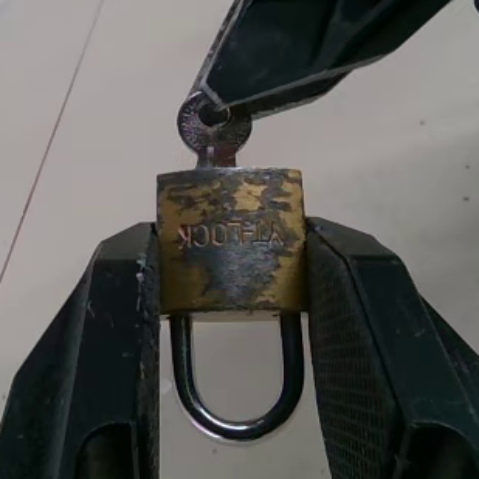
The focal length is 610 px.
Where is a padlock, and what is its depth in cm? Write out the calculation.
Pixel: (231, 225)
Opposite edges: (228, 168), (239, 441)
Apparent size = √((239 - 228)² + (441 - 168)²) = 273 px
Real size ≈ 4.4 cm
Depth = focal length · real size / apparent size = 610 · 4.4 / 273 = 9.8 cm
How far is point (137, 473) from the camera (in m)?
0.061
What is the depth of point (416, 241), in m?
0.206
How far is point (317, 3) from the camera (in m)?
0.091
